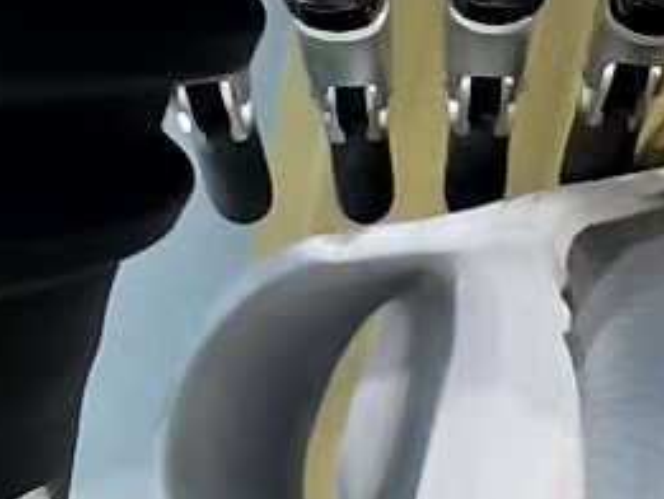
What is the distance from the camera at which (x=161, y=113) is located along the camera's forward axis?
0.234 ft

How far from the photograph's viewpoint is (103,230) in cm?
6.8

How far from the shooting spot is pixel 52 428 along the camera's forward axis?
0.077m

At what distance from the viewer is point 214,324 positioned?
0.464ft

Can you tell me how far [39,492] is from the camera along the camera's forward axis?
7.9 centimetres

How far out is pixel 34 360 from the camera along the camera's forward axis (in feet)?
0.238

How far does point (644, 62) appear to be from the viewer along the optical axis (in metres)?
0.125

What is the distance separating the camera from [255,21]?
0.072 m
